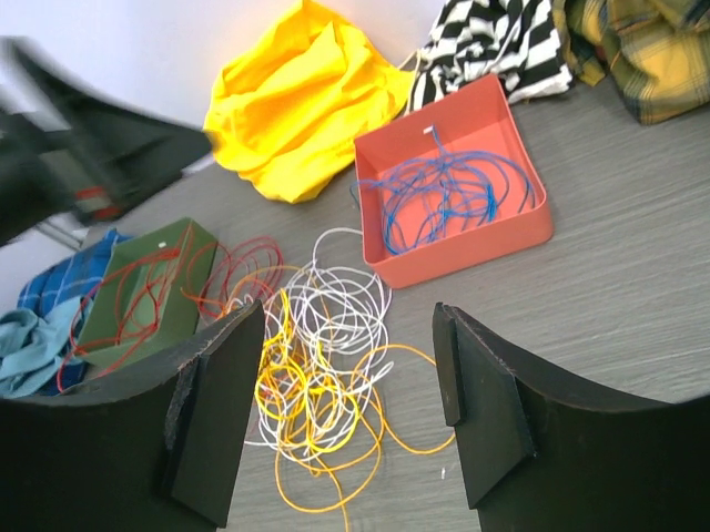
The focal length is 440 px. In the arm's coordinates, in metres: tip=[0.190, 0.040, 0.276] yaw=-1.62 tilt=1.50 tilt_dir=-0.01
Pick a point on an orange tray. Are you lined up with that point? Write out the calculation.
Orange tray: pixel (472, 119)
Where the gripper would land if it went straight down: (520, 458)
Error right in the image ≈ 0.026 m (measured parallel to the ground, though from here the point appears left of the landing spot)
Error up in the image ≈ 0.379 m
Image right, in the arm's axes = (cos(yaw), sin(yaw)) = (cos(-1.62), sin(-1.62)) = (-0.049, -0.999)
Image up, in the arm's axes = (-sin(yaw), cos(yaw)) = (0.999, -0.049)
Move = error right * image right + error up * image up = 0.026 * (-0.049, -0.999) + 0.379 * (0.999, -0.049) = (0.377, -0.045) m
New position = tip + move = (0.190, 0.040) + (0.377, -0.045) = (0.567, -0.005) m
Distance to move = sqrt(0.377^2 + (-0.045)^2) = 0.380 m
Lined up (within 0.02 m)? 0.380 >= 0.02, so no
